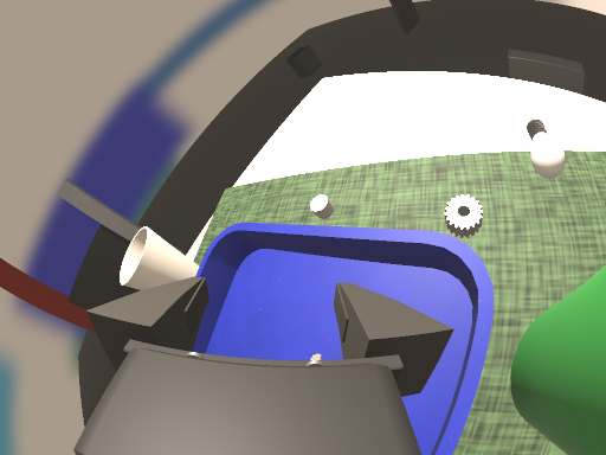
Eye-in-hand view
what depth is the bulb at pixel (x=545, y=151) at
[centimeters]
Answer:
Maybe 10.7 cm.
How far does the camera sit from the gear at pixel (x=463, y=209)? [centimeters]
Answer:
Depth: 14.8 cm.
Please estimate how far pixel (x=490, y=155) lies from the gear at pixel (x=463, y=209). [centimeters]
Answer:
My estimate is 6.4 cm.
